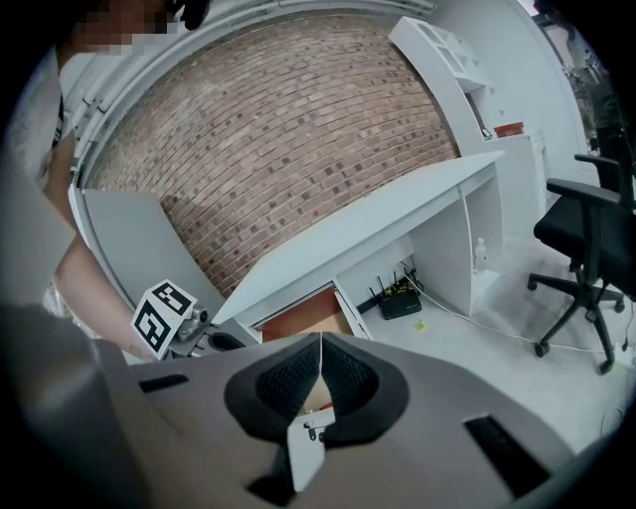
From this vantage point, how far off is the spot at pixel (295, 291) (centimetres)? 39.2 cm
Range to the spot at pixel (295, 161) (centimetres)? 77.5 cm
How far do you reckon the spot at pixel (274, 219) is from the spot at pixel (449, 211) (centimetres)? 86.1 cm
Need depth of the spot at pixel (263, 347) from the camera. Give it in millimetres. 82 mm
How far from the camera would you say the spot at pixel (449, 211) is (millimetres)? 467 mm
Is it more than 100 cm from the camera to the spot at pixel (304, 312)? no
